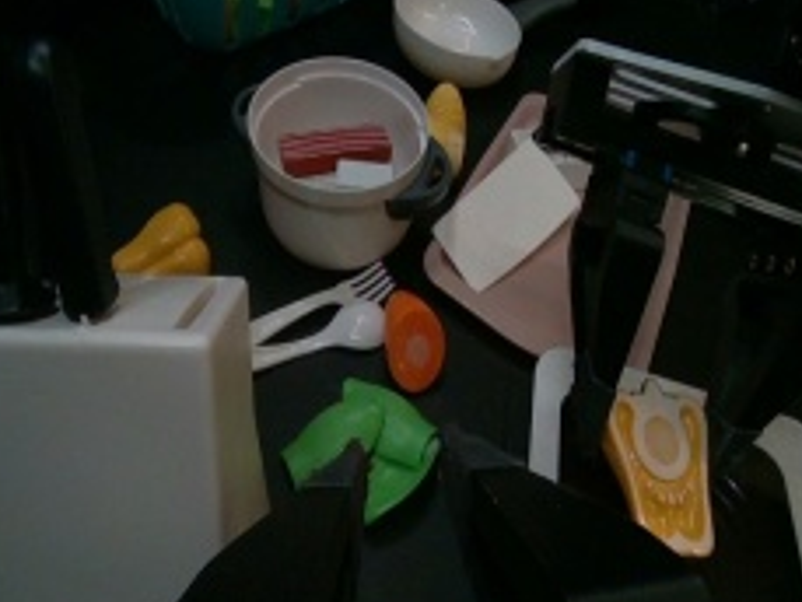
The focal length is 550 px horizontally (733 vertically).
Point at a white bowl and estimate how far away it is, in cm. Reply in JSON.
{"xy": [460, 22], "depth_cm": 45.0}
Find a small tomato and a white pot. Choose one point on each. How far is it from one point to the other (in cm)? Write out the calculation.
Small tomato: pixel (411, 344), depth ≈ 28.4 cm
White pot: pixel (334, 222), depth ≈ 29.8 cm
Gap across the image ≈ 6.5 cm
Depth gap = 29.8 − 28.4 = 1.4 cm
Distance = √(gap across the image² + depth gap²) = √(6.5² + 1.4²) = 6.6 cm
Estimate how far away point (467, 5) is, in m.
0.453
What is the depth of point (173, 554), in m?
0.146
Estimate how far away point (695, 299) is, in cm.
34.3
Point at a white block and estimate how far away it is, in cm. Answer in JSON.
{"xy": [103, 449], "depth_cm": 13.8}
